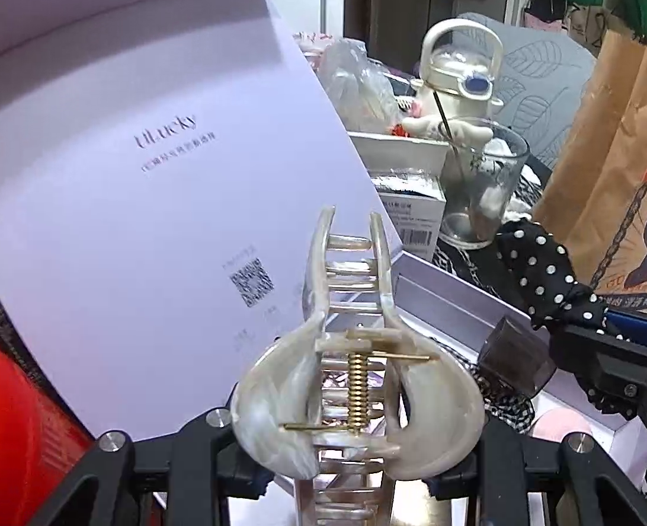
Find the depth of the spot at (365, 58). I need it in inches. 12.6
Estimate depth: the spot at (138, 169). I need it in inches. 6.0
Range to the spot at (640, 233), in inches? 7.3
